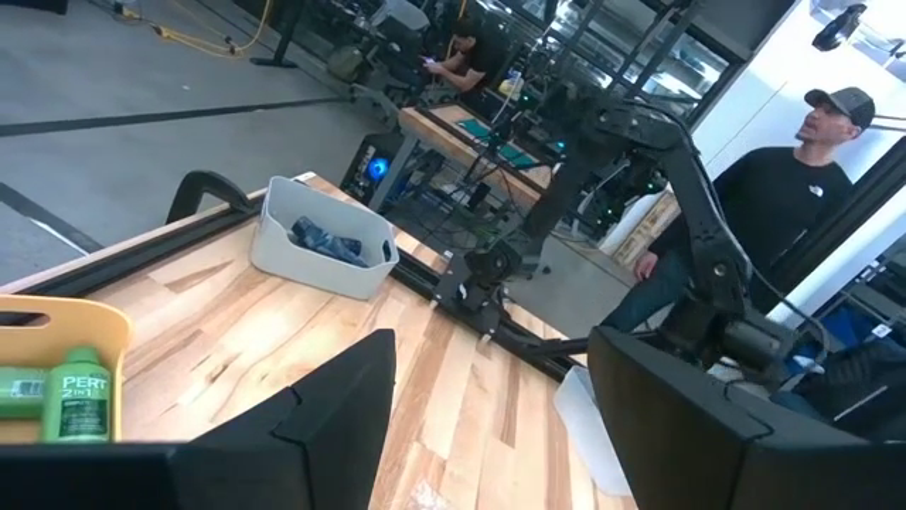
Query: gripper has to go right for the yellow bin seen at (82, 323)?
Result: no
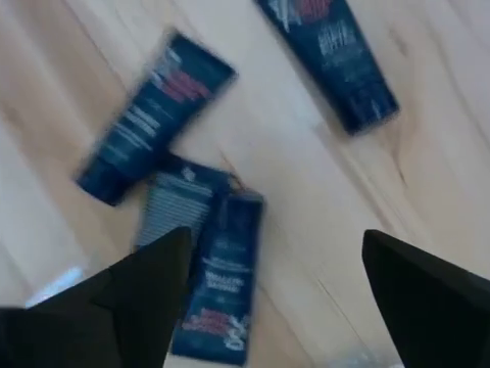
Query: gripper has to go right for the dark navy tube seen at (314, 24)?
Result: yes
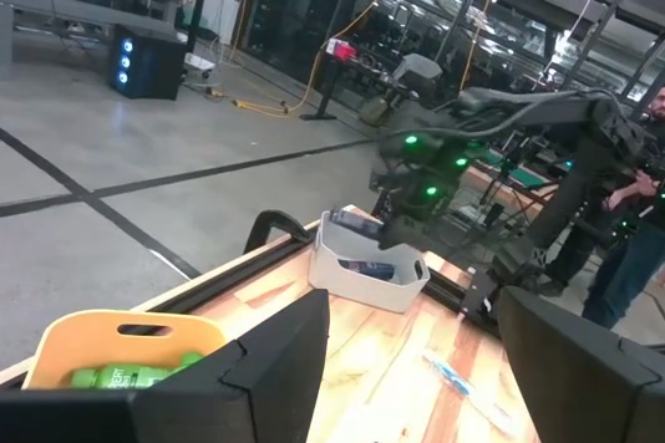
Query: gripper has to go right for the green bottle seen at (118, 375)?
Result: no
